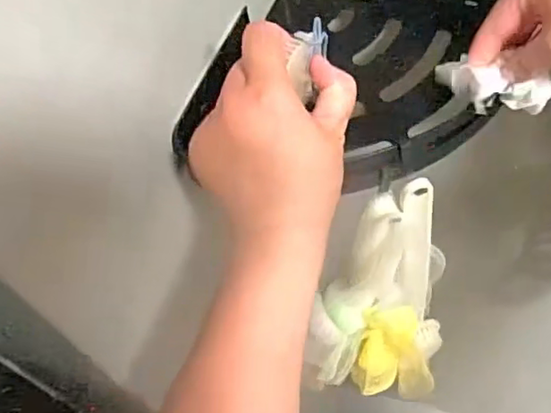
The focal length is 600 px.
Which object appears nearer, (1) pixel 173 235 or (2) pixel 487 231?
(1) pixel 173 235

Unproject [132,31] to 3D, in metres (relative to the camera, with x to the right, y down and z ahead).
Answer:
(-0.081, -0.101, 0.359)

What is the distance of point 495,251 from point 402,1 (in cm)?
96.6

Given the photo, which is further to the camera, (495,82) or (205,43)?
(205,43)

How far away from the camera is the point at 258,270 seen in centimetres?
34.5

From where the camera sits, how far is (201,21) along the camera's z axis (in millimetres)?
425

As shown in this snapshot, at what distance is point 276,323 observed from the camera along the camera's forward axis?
0.344 meters

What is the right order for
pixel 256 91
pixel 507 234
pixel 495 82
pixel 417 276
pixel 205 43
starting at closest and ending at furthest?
1. pixel 256 91
2. pixel 495 82
3. pixel 205 43
4. pixel 417 276
5. pixel 507 234

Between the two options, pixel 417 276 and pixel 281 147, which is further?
pixel 417 276

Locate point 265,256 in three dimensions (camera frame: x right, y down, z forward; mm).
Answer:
(-5, 28, 345)

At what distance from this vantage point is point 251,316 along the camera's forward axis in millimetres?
342

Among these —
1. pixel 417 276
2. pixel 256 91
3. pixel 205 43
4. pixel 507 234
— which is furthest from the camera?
pixel 507 234

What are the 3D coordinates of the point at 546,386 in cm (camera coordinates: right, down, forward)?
(62.9, 42.2, 134.0)

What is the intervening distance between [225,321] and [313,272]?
0.057 metres

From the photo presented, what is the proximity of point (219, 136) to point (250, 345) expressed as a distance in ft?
0.389

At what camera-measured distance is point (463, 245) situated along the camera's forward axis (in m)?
1.355

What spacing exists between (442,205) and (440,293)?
0.737 ft

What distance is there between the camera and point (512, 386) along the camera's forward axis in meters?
1.383

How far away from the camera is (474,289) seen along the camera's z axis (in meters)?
1.373

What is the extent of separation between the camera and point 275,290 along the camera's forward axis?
1.135 feet

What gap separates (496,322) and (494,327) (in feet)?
0.055

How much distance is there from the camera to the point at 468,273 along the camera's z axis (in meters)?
1.371

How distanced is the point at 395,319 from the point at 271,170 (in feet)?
0.788
